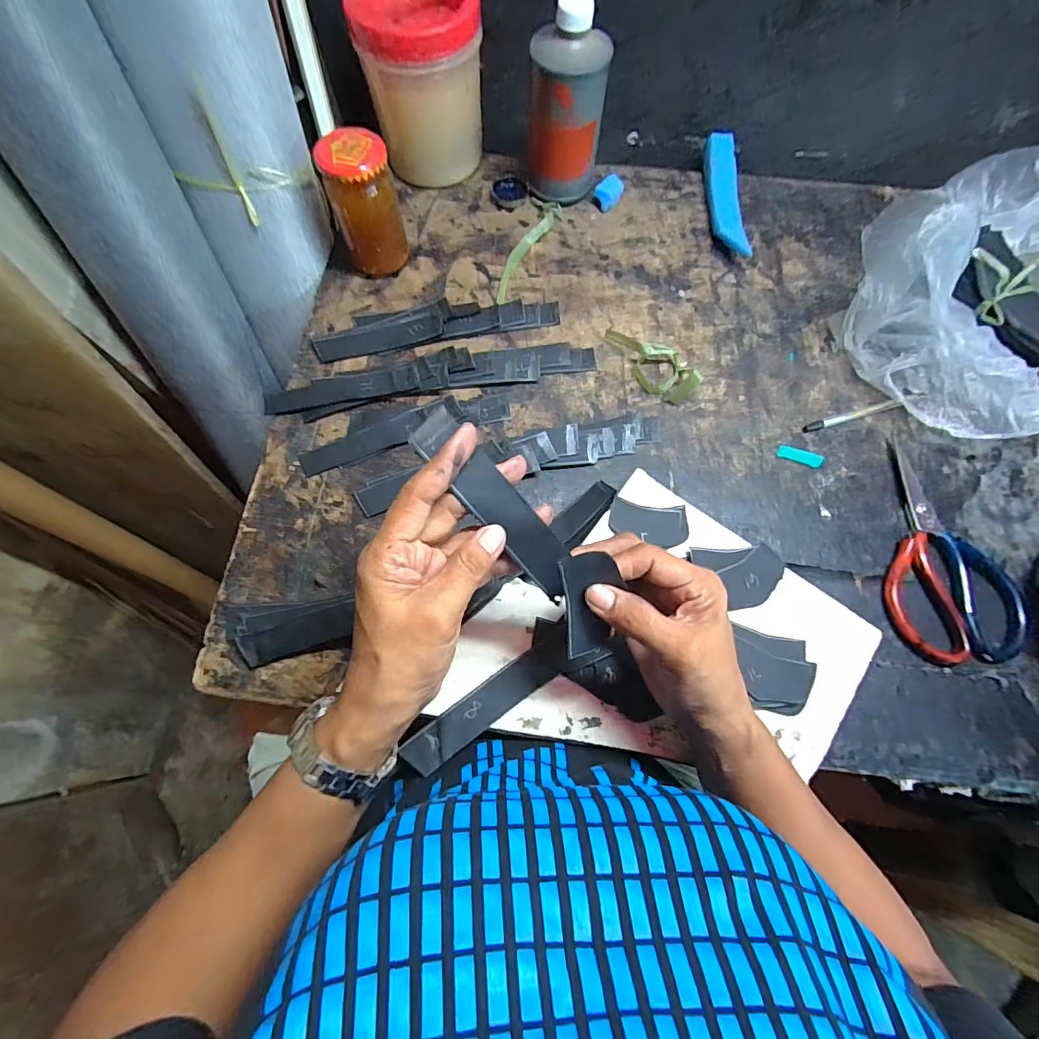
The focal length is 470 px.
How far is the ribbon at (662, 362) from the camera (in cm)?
44.4
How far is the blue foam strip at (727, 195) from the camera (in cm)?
52.2
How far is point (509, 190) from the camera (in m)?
0.528
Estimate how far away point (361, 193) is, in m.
0.422
